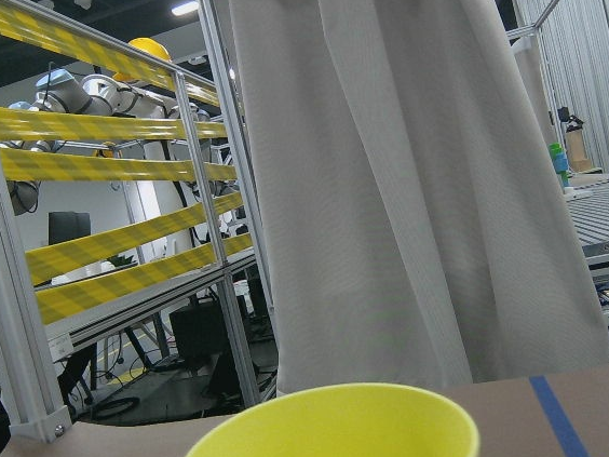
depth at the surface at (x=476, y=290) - 89.5 cm.
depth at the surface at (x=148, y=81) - 202.9 cm.
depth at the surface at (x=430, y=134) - 92.2 cm.
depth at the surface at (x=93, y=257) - 148.1 cm.
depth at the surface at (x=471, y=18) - 79.8 cm.
